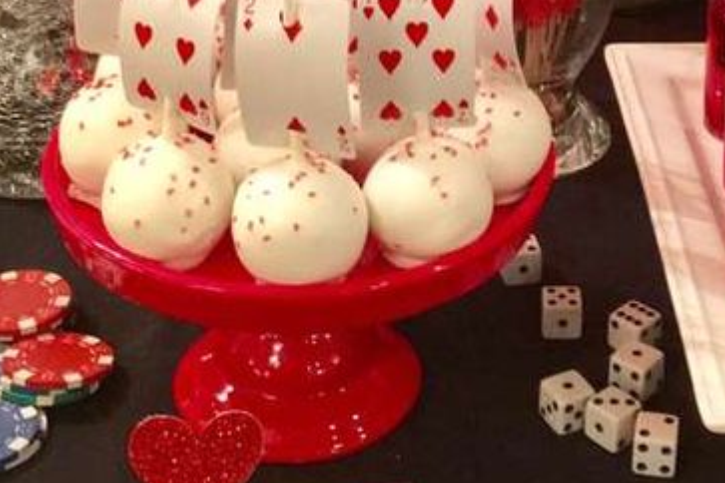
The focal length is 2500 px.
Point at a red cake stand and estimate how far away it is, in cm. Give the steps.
Location: (292, 330)
Endpoints: (80, 266), (492, 274)
Size in the image = √((492 − 80)² + (274 − 266)²) = 412 px
Real size ≈ 16.1 cm
Distance = focal length × real size ÷ size in the image = 2500 × 16.1 ÷ 412 = 97.7 cm
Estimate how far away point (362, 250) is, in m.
0.912
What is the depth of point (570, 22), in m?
1.157
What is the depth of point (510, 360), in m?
1.047
